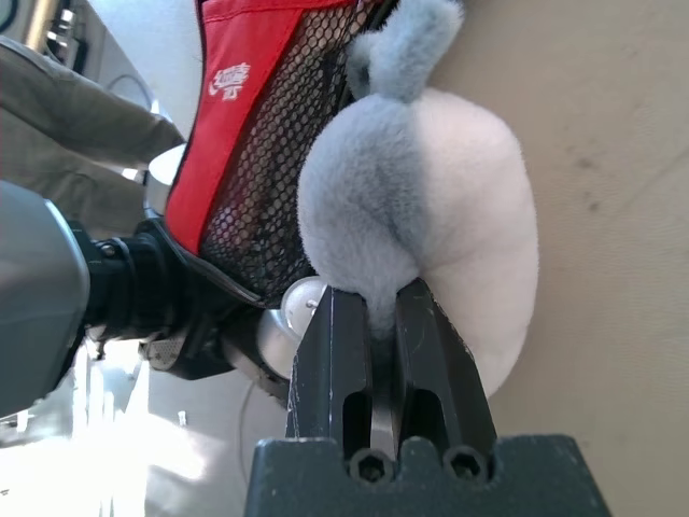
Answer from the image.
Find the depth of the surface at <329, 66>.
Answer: From the viewpoint of this photo, the surface at <329, 66> is 15.8 centimeters away.
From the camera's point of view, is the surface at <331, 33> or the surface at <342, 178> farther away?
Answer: Of the surface at <342, 178> and the surface at <331, 33>, the one with the larger depth is the surface at <331, 33>.
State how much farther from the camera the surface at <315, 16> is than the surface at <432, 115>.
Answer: The depth of the surface at <315, 16> exceeds that of the surface at <432, 115> by 5.8 centimeters.
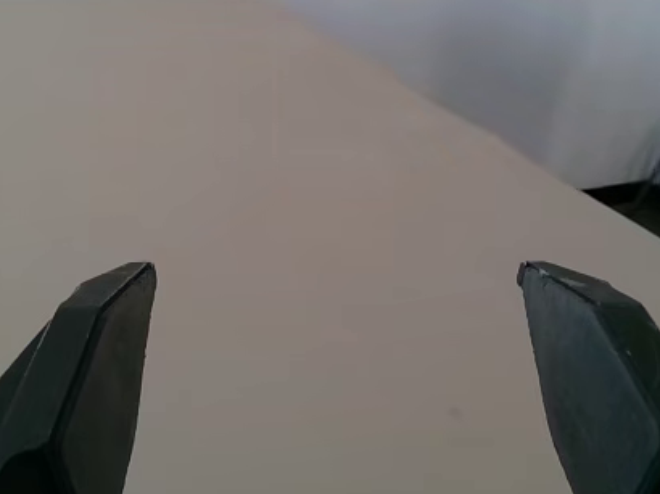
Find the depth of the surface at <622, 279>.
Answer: From the viewpoint of this photo, the surface at <622, 279> is 32.4 centimeters away.
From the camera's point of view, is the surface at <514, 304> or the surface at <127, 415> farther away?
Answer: Of the surface at <127, 415> and the surface at <514, 304>, the one with the larger depth is the surface at <514, 304>.
